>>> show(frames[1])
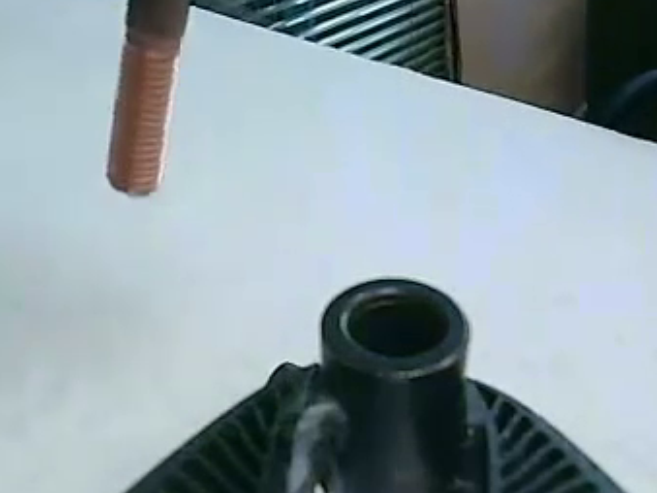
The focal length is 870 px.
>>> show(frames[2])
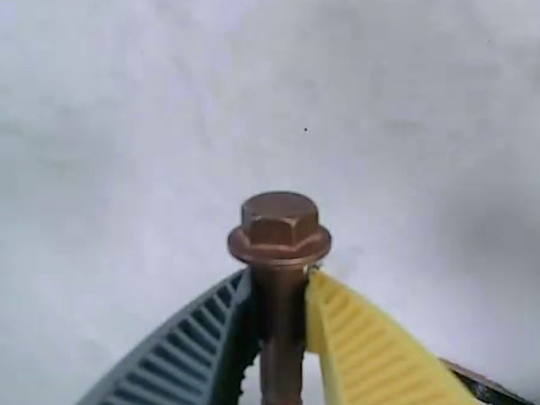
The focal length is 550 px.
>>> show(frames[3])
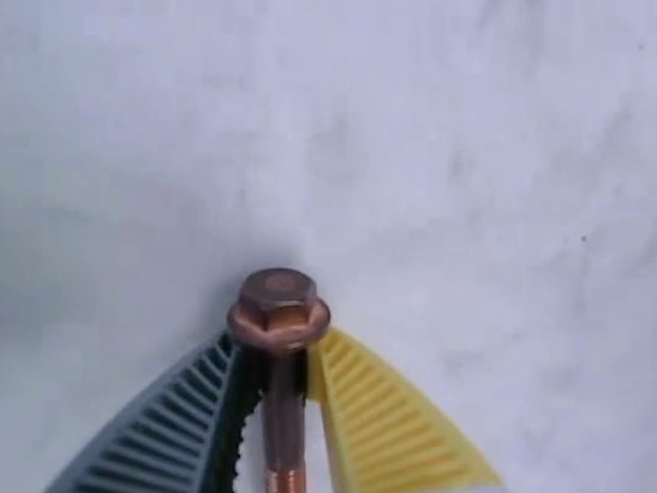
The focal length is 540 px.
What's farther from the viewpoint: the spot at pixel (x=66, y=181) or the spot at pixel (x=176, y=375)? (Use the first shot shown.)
The spot at pixel (x=66, y=181)
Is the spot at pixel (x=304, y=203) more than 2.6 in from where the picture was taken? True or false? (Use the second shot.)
True
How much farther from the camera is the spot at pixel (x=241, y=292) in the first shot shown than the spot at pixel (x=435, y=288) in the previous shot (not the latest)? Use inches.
4.7 in
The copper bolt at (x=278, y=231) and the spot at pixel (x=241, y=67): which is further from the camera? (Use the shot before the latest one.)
The spot at pixel (x=241, y=67)
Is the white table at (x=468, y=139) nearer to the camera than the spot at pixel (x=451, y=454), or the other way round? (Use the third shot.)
The spot at pixel (x=451, y=454)
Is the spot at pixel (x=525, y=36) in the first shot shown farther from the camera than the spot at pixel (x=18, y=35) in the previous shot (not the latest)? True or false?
True
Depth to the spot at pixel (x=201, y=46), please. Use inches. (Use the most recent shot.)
4.7 in
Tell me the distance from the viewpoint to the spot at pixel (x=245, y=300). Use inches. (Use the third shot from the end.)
14.2 in
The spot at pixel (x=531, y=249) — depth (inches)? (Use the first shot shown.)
15.0 in
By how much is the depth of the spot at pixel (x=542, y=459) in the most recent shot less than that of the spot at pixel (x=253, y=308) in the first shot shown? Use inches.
8.3 in
